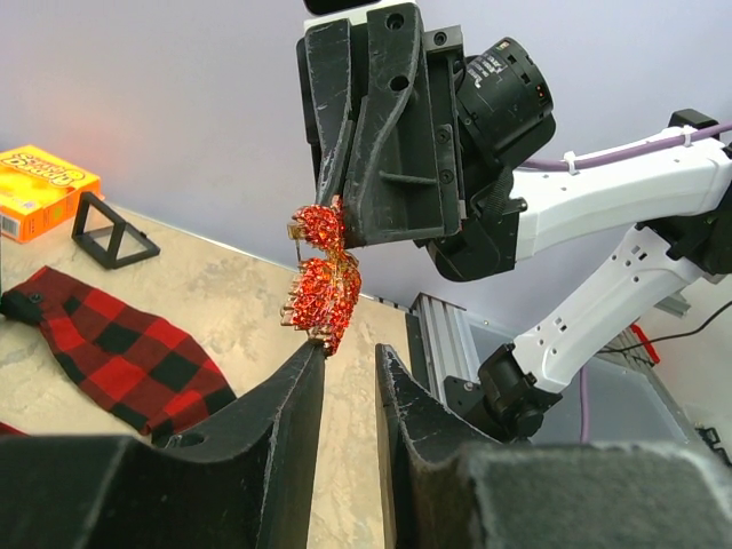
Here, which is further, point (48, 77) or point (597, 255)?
point (597, 255)

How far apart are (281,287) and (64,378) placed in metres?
0.307

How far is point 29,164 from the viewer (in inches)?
22.88

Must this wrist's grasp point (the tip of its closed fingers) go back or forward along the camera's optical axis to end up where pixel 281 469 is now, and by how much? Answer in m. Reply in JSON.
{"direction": "back", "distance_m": 0.060}

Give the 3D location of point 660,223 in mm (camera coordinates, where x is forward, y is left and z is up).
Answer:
(407, -265, 50)

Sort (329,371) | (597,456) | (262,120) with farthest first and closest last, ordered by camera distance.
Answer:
(262,120)
(329,371)
(597,456)

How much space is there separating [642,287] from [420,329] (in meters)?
0.391

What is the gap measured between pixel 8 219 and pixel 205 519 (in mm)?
621

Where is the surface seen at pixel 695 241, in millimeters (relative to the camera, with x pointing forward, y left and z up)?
(382, -279, 31)

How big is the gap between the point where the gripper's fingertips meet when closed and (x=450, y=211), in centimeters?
8.7

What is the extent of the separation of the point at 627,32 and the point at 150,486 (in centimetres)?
74.8

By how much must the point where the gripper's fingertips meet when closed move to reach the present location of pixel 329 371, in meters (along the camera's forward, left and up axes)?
(0.439, 0.049, -0.098)

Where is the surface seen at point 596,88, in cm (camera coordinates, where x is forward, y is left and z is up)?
(63.4, -32.1, 27.2)

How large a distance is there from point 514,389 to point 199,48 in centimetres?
58.4

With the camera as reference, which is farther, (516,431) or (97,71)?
(97,71)

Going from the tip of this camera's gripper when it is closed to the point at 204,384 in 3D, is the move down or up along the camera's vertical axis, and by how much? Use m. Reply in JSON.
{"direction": "down", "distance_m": 0.089}

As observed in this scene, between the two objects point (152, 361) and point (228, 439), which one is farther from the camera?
point (152, 361)

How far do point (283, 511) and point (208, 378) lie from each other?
0.426 meters

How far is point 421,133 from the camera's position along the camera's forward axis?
19.7 centimetres

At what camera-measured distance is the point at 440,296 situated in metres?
0.834

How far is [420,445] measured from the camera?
68 mm

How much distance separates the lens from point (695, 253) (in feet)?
1.282

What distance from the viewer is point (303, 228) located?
0.119 meters

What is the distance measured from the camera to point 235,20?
1.850 ft

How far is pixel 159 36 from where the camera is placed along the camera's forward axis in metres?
0.574

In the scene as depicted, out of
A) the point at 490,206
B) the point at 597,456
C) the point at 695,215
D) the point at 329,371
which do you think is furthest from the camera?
the point at 329,371

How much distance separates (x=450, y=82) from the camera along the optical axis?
20.8 centimetres
